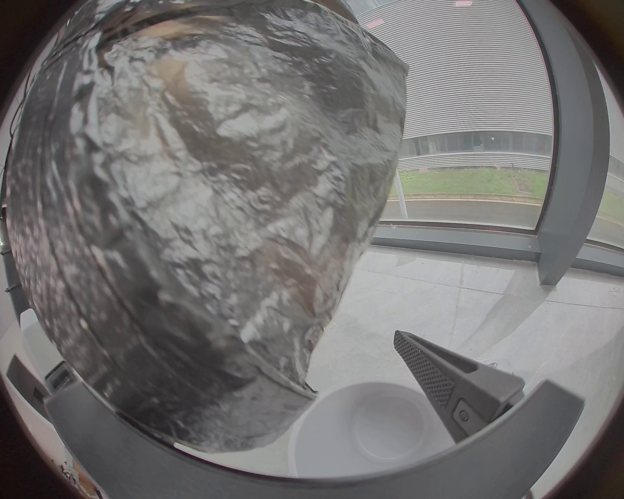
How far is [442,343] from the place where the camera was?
31.6 centimetres
